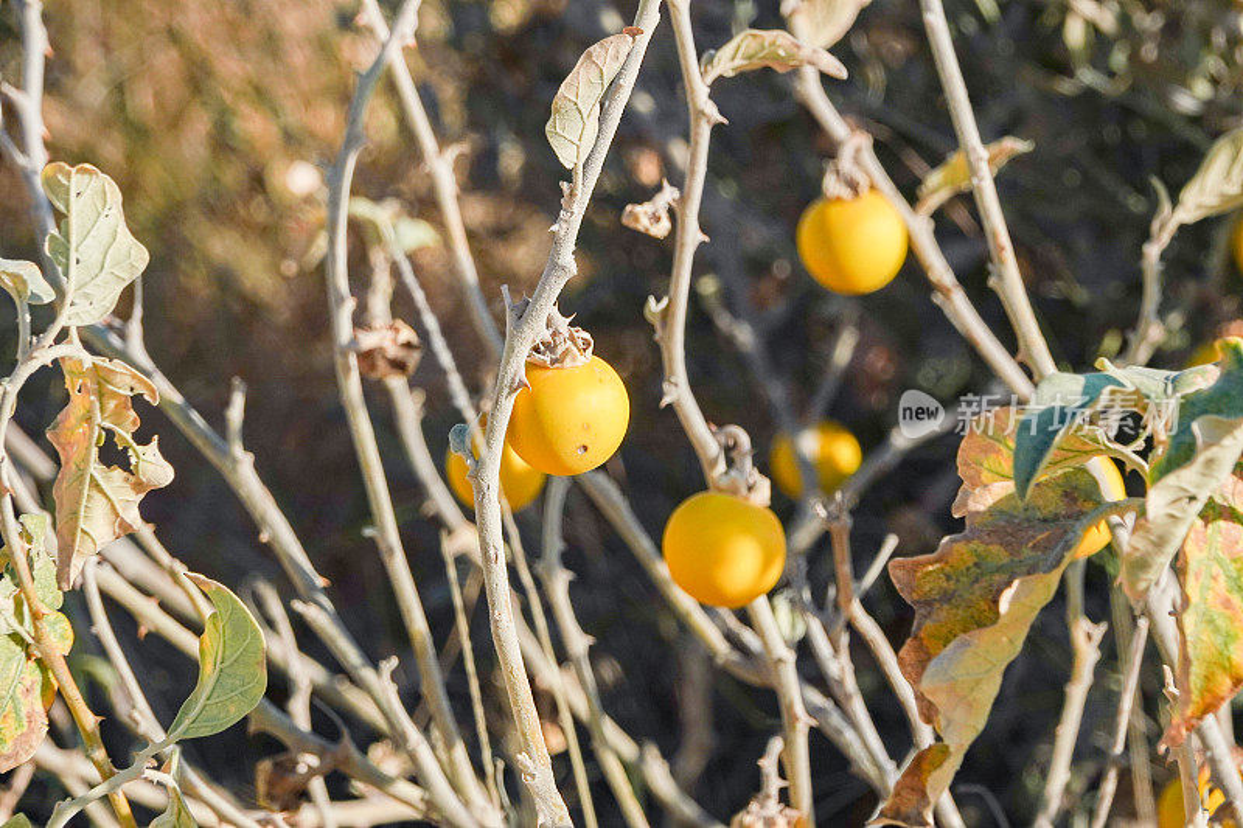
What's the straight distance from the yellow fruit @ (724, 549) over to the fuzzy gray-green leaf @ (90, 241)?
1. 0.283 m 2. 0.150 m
2. 0.150 m
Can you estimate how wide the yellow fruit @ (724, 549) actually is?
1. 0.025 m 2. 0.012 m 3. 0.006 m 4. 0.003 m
1. 0.025 m
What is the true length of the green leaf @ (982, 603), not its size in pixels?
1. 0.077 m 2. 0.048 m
1. 0.077 m
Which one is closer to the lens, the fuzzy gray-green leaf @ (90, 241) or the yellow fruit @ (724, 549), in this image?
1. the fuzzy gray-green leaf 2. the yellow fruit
1. the fuzzy gray-green leaf
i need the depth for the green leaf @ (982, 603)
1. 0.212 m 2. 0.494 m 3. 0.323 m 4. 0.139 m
3. 0.323 m
